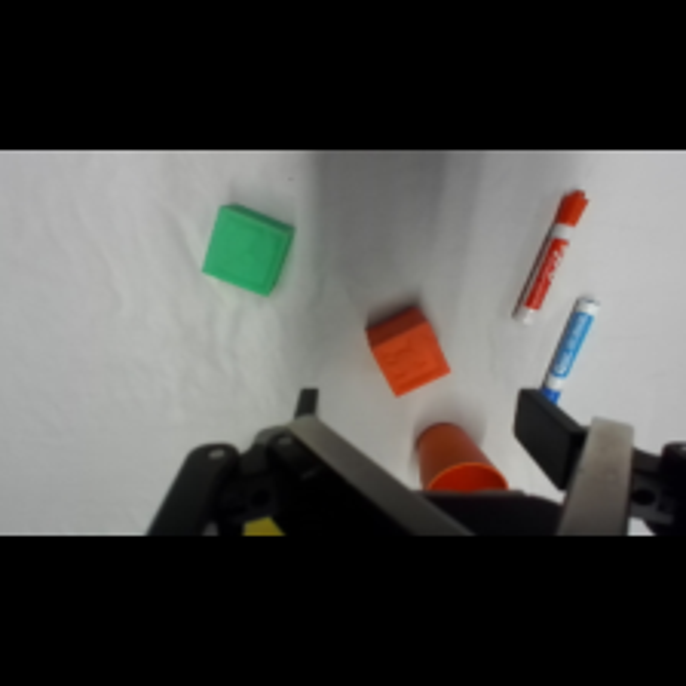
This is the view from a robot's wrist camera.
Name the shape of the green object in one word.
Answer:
Cube
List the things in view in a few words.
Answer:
Two blocks, two markers, a cup, a partly hidden yellow object, and a gripper
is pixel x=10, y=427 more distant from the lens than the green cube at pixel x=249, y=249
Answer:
yes
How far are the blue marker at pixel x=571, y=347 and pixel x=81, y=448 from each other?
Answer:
From the blue marker at pixel x=571, y=347 to pixel x=81, y=448 it is 54.0 centimeters.
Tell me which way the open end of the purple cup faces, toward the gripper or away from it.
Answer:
The cup is orange; it opens toward the gripper.
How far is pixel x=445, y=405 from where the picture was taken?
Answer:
The estimated depth of pixel x=445, y=405 from the camera is 41.3 centimeters.
